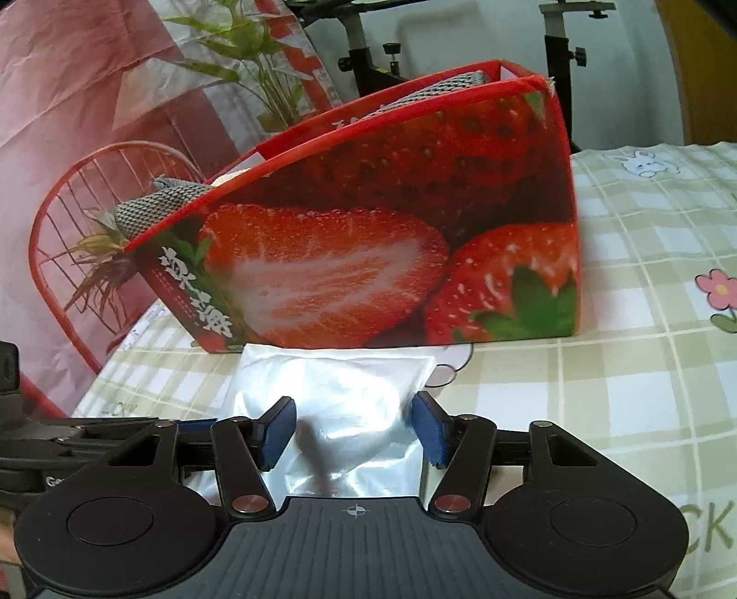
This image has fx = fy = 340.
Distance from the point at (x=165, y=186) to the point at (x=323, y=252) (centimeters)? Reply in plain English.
The distance from the point at (x=323, y=252) to the point at (x=165, y=186) is 18.3 centimeters.
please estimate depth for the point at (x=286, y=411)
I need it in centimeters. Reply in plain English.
Relative to the camera, the point at (x=286, y=411) sits at a depth of 12.7 centimeters.
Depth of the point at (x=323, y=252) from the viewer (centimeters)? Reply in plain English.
In this image, the depth of the point at (x=323, y=252) is roughly 17.2 centimeters.
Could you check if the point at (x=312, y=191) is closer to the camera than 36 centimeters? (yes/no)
Yes
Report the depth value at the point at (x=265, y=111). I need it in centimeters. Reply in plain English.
From the viewpoint of this photo, the point at (x=265, y=111) is 71.0 centimeters away.
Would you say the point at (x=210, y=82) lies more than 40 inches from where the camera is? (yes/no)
No
